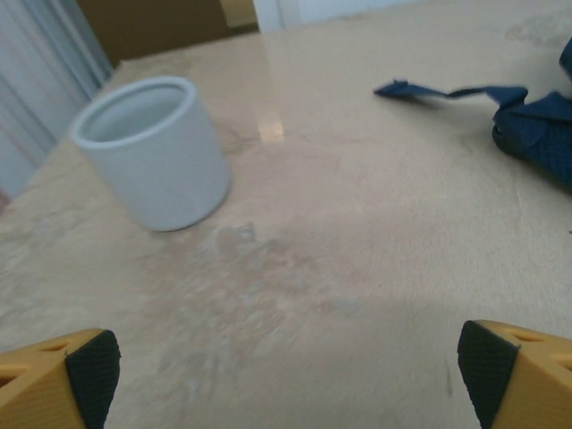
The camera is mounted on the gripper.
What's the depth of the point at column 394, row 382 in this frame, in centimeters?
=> 14.4 cm.
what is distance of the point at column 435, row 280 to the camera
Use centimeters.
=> 17.0 cm.
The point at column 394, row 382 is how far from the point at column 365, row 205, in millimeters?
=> 103 mm.
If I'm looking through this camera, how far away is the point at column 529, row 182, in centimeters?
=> 19.7 cm.
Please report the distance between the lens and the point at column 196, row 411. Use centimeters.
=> 15.2 cm.
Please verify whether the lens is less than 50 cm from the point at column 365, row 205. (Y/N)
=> Y.
